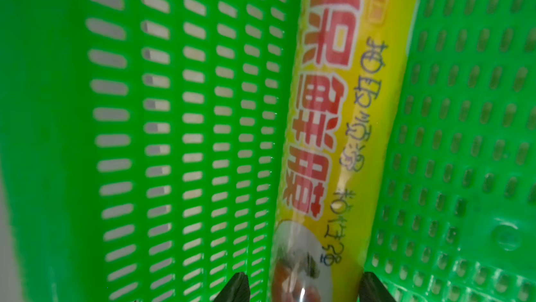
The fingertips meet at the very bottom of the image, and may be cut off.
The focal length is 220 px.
Could you tell me how far to the left or right the basket seen at (490, 146) is from the fingers? Use a full sentence.
The horizontal offset in the image from the tool tip to the basket seen at (490, 146) is 0.069 meters right.
how far forward must the claw go to be level with the basket seen at (490, 146)
Use a full sentence.
The basket seen at (490, 146) lies ahead of the gripper tips, along the gripper axis, by 0.010 meters.
